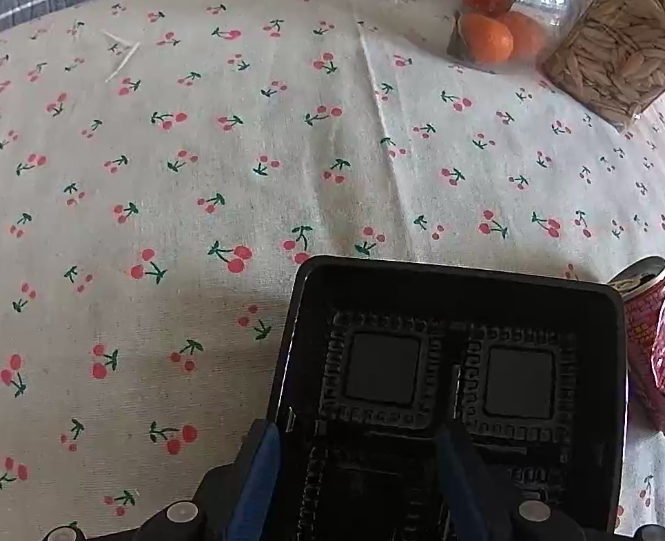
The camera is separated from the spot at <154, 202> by 175 mm.
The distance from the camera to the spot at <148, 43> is 214 mm.
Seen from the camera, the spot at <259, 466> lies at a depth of 93 mm.
